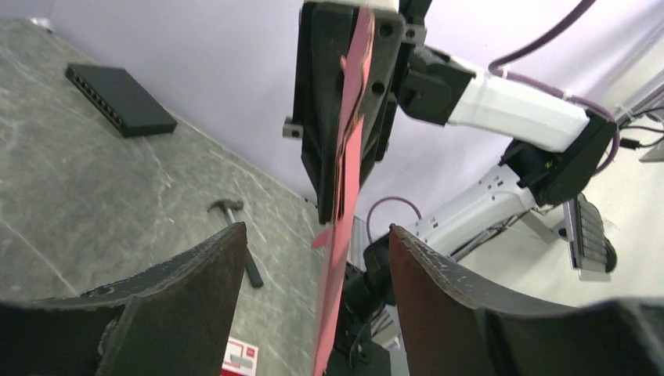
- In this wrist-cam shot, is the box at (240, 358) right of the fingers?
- No
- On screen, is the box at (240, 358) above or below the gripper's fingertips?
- Below.
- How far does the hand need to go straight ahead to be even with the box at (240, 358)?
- Approximately 1.2 centimetres.
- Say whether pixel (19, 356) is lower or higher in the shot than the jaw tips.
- Lower.
